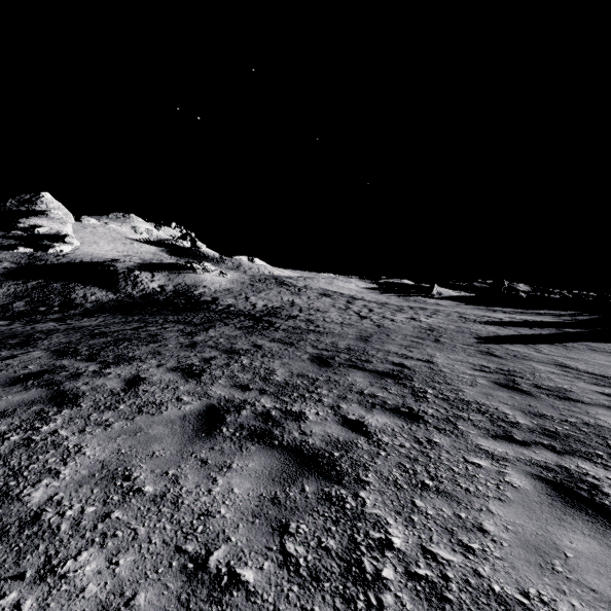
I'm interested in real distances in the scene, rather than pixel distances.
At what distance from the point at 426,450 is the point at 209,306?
2254 cm

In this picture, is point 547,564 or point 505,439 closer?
point 547,564

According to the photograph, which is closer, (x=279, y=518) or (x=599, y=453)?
(x=279, y=518)

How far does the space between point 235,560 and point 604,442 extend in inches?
191

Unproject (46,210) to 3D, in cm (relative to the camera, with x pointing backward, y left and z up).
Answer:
(-6720, 5212, 1908)

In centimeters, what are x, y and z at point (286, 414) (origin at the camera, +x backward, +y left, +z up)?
(-473, 27, -156)

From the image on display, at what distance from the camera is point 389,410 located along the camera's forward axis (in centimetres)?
506

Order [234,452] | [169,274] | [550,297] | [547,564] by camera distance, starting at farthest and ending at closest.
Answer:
[550,297] > [169,274] > [234,452] > [547,564]

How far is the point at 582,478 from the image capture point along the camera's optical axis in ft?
10.9

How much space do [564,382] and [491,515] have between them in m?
6.44

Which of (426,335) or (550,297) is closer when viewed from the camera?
(426,335)

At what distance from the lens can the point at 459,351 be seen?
10.6 m

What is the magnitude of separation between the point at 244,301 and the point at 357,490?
2530 cm

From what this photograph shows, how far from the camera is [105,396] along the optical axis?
5163 mm

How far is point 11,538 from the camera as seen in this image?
7.54ft

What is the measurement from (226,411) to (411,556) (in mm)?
3136

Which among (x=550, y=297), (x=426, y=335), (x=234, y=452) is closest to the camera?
(x=234, y=452)

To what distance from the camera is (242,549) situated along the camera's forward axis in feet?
7.33

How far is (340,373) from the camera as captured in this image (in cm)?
708

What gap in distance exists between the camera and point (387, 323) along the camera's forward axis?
17106 mm

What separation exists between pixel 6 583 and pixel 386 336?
1184cm

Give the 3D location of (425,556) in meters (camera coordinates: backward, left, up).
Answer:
(-2.20, -0.81, -1.69)

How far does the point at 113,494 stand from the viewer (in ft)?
9.21
